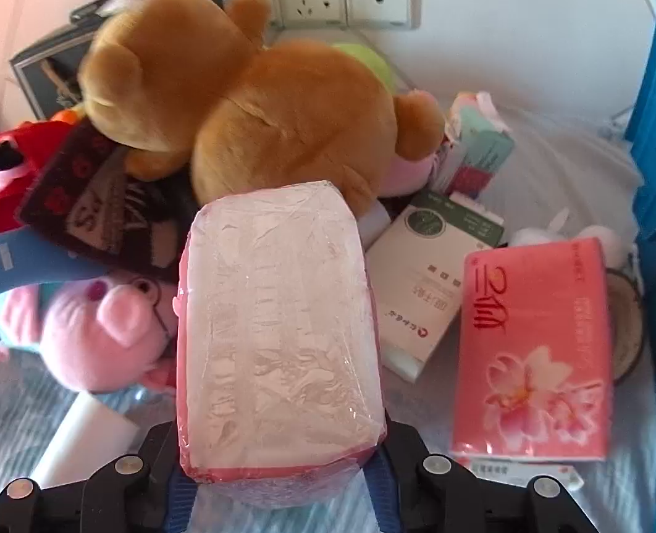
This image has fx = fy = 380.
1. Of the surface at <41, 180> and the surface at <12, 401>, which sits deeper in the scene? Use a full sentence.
Of the surface at <41, 180> and the surface at <12, 401>, the one sitting further away is the surface at <12, 401>.
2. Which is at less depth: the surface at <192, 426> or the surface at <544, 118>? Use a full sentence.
Depth-wise, of the surface at <192, 426> and the surface at <544, 118>, the nearer is the surface at <192, 426>.
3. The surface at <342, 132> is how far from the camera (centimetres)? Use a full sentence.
In camera coordinates, the surface at <342, 132> has a depth of 16.5 centimeters.
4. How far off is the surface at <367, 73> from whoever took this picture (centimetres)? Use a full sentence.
In camera coordinates, the surface at <367, 73> has a depth of 17.1 centimeters.
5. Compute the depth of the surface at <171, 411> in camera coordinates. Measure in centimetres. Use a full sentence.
The camera sees the surface at <171, 411> at a depth of 22.5 centimeters.
